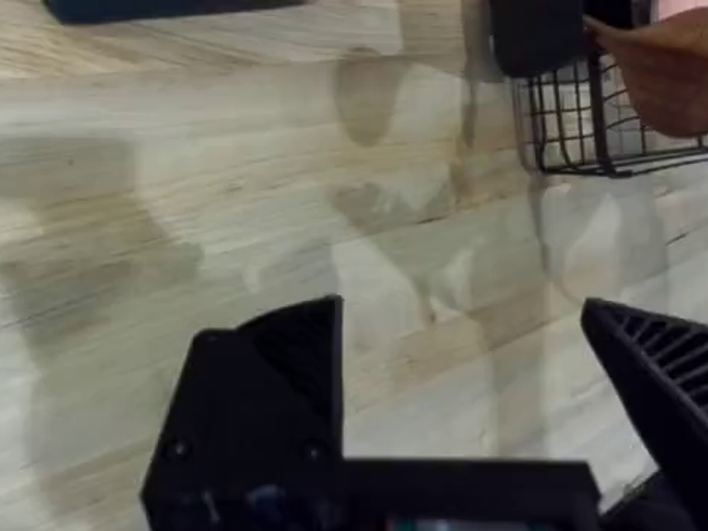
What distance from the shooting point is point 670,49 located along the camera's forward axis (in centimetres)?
29.5

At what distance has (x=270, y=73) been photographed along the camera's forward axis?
389mm

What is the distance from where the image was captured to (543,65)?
0.439m

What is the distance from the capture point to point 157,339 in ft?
1.145

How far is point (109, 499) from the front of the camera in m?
0.336

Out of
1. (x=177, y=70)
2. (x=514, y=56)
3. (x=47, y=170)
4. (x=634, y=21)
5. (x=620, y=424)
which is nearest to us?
(x=47, y=170)

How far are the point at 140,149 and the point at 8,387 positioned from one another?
0.162 meters

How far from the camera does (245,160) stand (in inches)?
14.98

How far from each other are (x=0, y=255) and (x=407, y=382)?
31.4 cm

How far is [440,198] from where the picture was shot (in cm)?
47.7

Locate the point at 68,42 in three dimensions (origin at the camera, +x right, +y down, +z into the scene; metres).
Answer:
(-0.171, -0.134, 0.320)

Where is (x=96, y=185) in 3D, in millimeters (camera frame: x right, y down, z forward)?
(-159, -50, 329)

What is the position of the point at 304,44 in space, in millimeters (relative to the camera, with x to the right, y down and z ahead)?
(-37, -165, 404)

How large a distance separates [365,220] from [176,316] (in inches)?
6.53

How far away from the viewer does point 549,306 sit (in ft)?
1.834

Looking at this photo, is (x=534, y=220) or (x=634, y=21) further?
(x=534, y=220)

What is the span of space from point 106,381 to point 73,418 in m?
0.028

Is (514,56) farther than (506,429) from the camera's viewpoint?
No

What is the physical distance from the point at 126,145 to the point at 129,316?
0.109 m

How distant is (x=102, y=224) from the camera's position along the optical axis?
1.085 ft

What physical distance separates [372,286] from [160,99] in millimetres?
210

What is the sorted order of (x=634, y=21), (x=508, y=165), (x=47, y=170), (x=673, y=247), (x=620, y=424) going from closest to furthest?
1. (x=47, y=170)
2. (x=634, y=21)
3. (x=508, y=165)
4. (x=620, y=424)
5. (x=673, y=247)

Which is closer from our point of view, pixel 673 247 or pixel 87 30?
pixel 87 30
